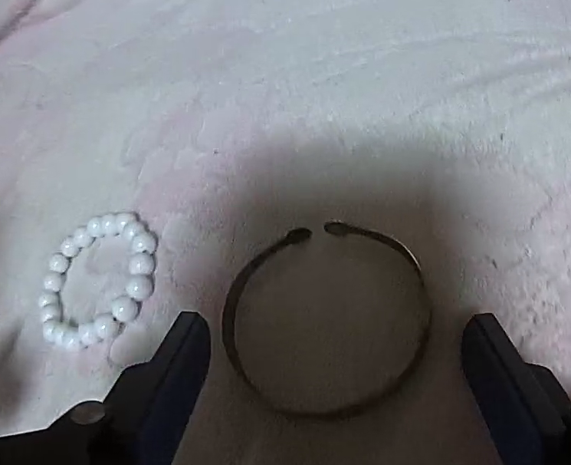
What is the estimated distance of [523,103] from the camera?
0.500ft

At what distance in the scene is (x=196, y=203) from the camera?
17.9cm

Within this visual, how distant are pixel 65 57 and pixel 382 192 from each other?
0.294 meters

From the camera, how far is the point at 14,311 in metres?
0.186

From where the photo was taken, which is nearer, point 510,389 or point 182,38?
point 510,389

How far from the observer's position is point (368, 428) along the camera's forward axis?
0.375 feet

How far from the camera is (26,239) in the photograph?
0.686ft

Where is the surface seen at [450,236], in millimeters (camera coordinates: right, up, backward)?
(49, -2, -135)

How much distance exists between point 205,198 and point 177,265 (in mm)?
29

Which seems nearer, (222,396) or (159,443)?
(159,443)

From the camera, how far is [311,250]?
0.149 m

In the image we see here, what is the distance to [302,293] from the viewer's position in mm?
142

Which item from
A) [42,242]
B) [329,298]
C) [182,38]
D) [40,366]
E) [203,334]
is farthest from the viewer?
[182,38]

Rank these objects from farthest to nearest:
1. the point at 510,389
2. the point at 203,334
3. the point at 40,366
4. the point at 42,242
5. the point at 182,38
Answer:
the point at 182,38, the point at 42,242, the point at 40,366, the point at 203,334, the point at 510,389

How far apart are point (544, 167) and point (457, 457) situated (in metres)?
0.094

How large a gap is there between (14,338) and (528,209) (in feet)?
0.676

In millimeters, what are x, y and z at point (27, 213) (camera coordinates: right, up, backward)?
(-135, 7, -220)

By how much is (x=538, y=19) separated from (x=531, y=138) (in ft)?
0.257

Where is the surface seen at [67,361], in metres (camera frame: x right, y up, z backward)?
(-0.083, -0.050, -0.161)

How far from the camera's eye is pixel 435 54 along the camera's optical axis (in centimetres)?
18.2

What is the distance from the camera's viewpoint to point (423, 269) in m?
0.132

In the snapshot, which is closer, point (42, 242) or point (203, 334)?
point (203, 334)

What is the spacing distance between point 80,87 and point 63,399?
20.2 cm
